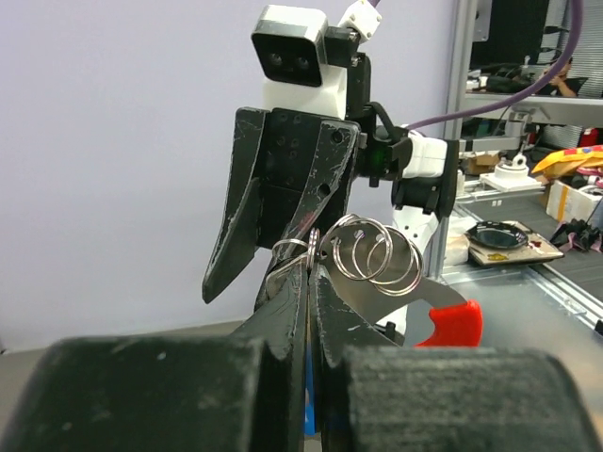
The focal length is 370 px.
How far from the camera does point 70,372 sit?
0.107 feet

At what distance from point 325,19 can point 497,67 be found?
2.544ft

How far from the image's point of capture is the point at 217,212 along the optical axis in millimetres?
764

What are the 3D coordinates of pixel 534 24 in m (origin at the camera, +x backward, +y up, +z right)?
(-0.750, 0.417, 0.470)

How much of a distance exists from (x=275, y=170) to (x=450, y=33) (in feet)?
2.075

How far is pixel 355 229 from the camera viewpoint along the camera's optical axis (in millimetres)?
146

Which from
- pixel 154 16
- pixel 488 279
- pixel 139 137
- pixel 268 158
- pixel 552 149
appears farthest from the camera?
pixel 552 149

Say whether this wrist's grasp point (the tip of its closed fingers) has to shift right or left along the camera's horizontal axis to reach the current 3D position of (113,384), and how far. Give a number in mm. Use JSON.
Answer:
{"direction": "left", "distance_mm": 18}

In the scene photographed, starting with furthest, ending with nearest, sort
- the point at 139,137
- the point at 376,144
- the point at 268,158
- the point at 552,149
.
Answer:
the point at 552,149 → the point at 139,137 → the point at 376,144 → the point at 268,158

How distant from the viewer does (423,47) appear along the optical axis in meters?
0.701

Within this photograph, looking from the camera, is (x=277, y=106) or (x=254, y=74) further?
(x=254, y=74)

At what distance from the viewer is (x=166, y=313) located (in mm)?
842

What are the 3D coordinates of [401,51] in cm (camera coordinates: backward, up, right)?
(-69.8, 33.4, 18.2)

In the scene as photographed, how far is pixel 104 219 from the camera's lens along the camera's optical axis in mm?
730

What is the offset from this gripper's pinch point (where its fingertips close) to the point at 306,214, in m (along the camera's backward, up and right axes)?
(-0.067, 0.026, -0.001)

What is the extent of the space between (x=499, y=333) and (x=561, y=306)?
7.13 inches

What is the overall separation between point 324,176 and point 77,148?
0.630 metres

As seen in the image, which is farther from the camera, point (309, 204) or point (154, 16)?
point (154, 16)

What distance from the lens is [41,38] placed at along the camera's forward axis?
1.931 feet

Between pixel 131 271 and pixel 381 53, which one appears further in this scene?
pixel 131 271

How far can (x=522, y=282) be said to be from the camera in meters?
0.869

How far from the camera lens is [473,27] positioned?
0.684 metres

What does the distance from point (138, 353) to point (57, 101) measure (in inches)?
29.99

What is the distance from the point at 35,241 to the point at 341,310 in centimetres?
83.6

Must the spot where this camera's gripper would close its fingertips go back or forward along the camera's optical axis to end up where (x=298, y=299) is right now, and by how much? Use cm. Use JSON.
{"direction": "back", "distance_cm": 4.6}

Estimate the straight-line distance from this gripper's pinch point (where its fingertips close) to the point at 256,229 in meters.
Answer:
0.116

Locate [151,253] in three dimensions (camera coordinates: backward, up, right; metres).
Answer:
(-0.777, -0.058, -0.329)
